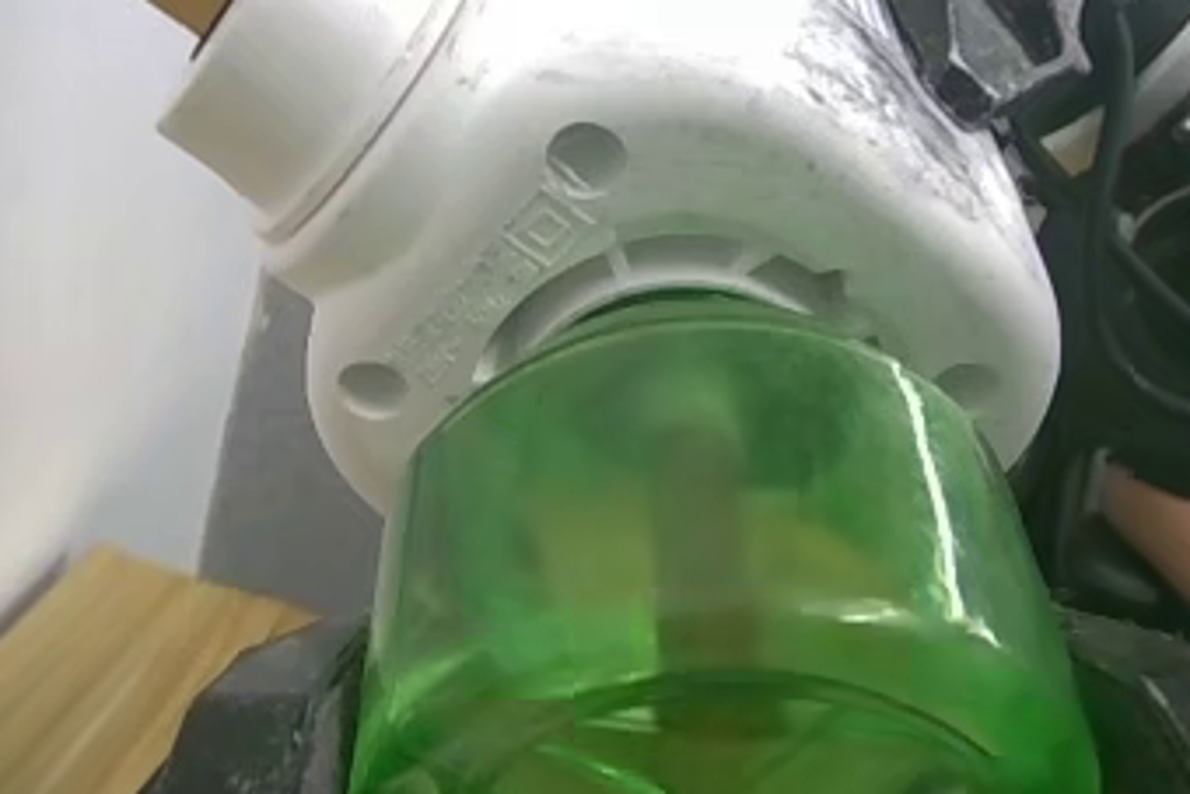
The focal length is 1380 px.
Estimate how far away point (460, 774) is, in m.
0.075
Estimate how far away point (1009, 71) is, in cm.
10.8
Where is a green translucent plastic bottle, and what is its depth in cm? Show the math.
Position in the image: (726, 750)
Edges: (372, 664), (1065, 664)
Span in pixels = 1065 − 372 = 693 px
Real span ≈ 3.8 cm
Distance = focal length × real span / span in pixels = 1380 × 3.8 / 693 = 7.6 cm
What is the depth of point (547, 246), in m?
0.095
